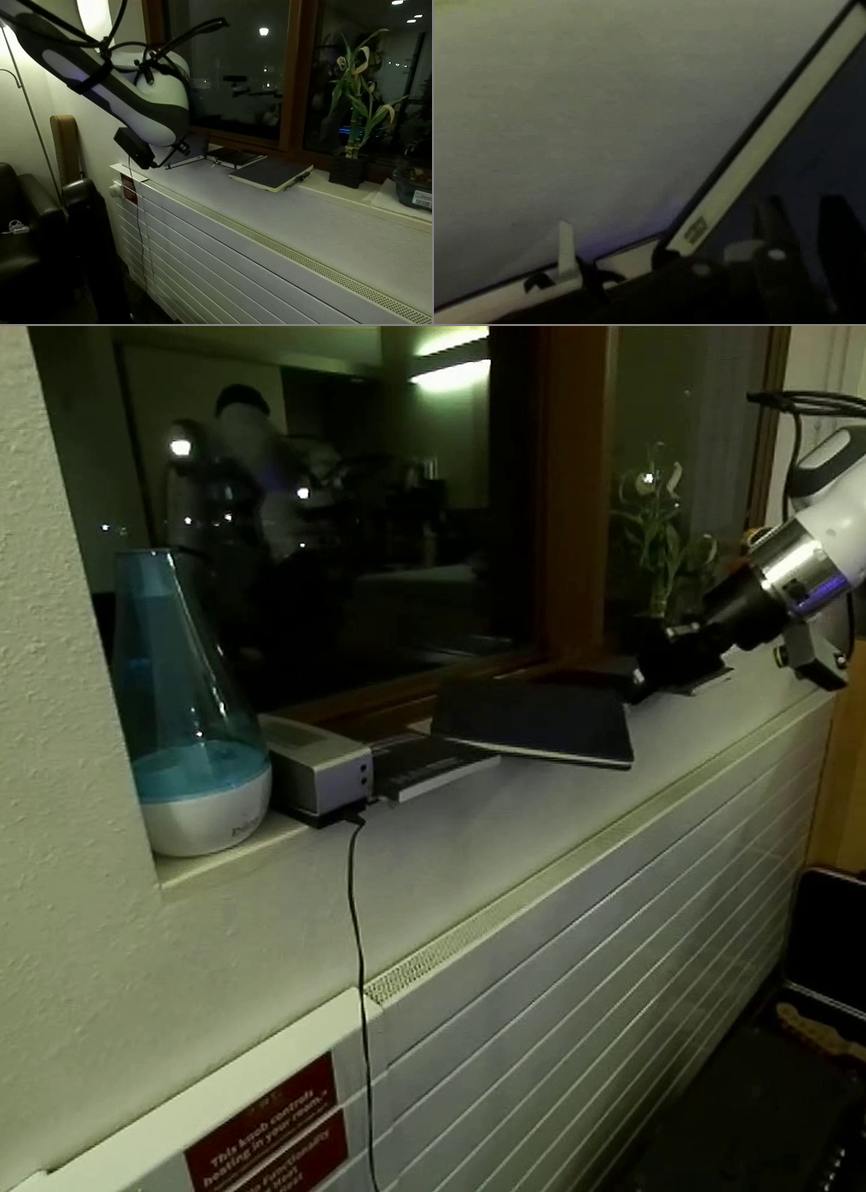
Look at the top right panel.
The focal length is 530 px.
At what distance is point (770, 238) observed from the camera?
0.464 feet

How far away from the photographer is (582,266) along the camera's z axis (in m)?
0.225

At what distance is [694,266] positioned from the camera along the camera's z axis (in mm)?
119

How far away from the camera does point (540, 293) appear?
0.724 feet

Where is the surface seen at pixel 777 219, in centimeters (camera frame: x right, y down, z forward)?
(3.7, 1.6, 14.9)

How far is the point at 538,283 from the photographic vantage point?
0.726ft

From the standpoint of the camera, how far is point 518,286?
221 mm

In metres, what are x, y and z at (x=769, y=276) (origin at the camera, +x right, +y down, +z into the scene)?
(0.026, 0.025, 0.115)

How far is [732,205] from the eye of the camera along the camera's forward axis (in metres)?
0.200

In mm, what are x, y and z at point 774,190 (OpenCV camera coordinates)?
(49, 11, 204)

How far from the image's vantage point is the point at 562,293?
221 millimetres

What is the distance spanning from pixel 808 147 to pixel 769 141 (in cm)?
1.8

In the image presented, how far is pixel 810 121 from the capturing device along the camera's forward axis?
183mm
